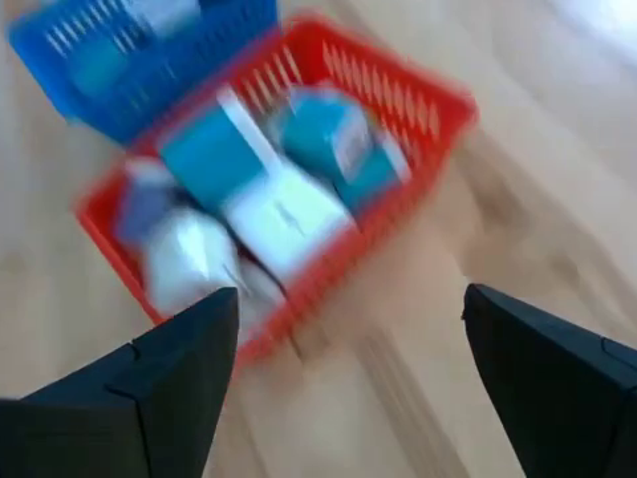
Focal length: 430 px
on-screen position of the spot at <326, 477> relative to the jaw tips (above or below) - Below.
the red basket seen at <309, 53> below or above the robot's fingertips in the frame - Above.
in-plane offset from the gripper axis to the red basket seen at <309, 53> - Left 1.7 cm, up 6.8 cm.
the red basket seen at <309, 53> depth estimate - 23.2 cm.
